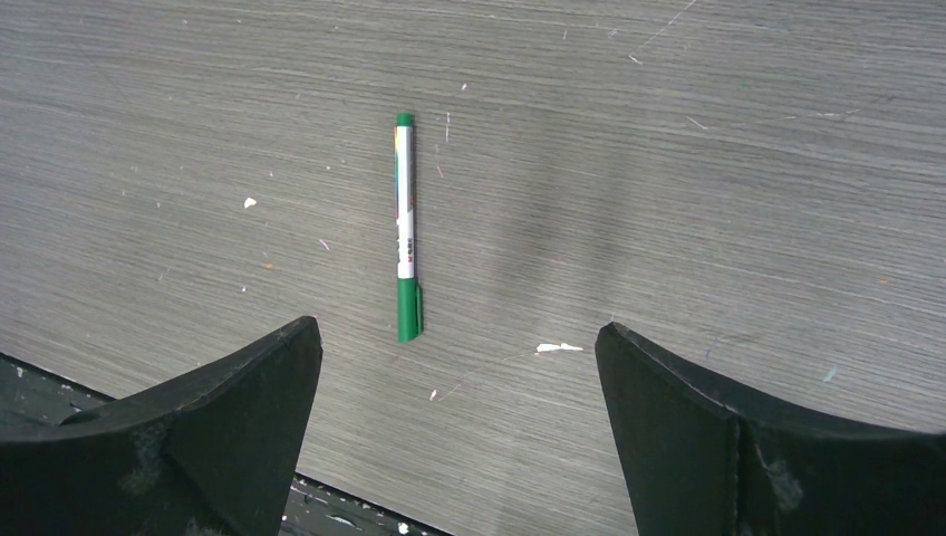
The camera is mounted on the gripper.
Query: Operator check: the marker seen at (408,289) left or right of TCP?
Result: left
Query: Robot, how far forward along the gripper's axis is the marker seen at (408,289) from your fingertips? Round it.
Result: 0.11 m
